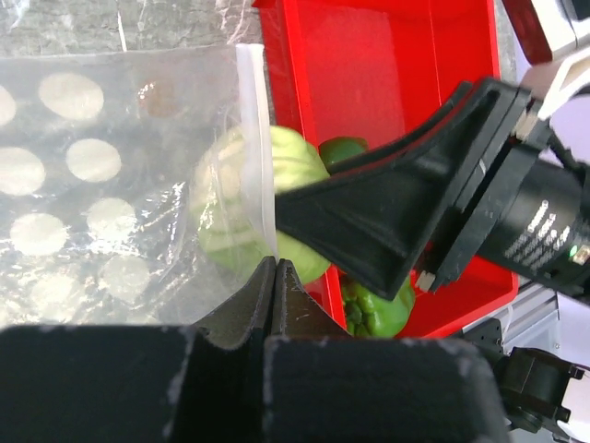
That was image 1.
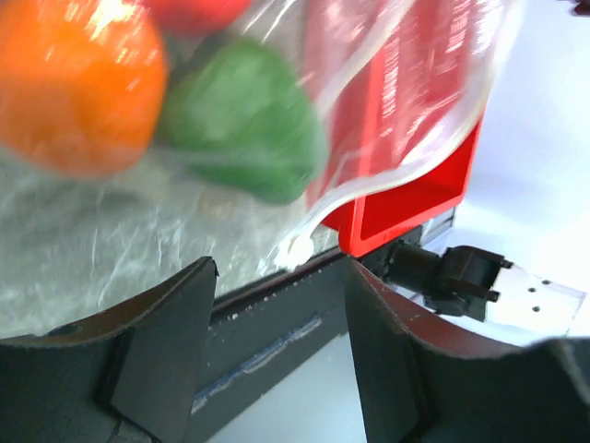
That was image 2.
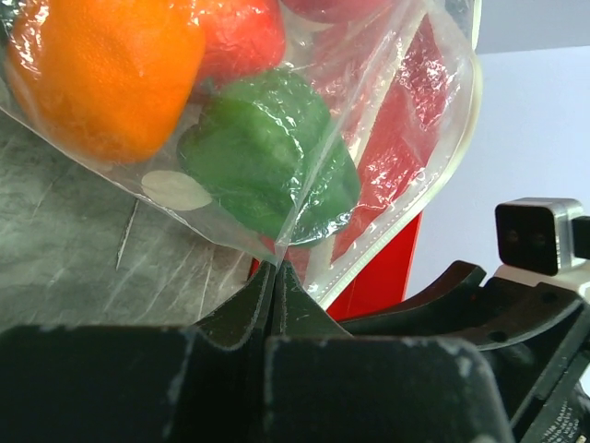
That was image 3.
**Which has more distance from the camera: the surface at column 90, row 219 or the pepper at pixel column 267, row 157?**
surface at column 90, row 219

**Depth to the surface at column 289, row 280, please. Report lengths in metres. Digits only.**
0.115

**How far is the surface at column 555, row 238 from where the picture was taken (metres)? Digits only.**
0.200

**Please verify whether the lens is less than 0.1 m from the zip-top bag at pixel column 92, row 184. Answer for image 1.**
no

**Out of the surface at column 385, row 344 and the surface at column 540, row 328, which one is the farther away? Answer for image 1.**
surface at column 540, row 328

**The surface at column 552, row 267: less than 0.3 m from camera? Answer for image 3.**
yes

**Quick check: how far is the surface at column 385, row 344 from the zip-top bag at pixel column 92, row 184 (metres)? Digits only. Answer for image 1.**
0.300

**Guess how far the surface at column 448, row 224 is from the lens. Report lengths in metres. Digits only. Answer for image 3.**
0.745

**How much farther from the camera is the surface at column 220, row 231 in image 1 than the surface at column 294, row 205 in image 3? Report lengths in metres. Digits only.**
0.045

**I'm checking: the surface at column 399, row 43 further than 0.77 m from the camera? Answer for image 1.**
no

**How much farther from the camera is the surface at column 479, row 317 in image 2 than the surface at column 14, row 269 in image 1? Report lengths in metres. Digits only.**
0.177

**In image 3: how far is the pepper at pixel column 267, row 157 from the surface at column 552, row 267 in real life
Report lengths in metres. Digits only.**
0.177

